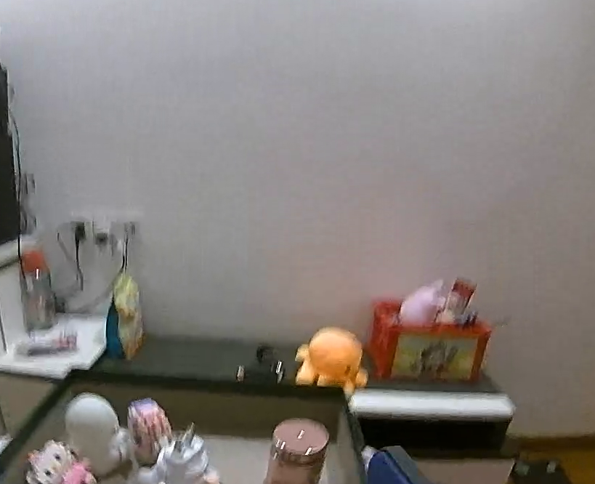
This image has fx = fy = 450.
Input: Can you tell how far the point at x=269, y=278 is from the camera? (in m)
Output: 1.36
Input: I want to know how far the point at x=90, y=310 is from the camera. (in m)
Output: 1.34
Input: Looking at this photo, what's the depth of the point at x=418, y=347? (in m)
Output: 1.19
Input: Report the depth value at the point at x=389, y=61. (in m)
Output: 1.27
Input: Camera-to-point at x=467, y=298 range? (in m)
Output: 1.35
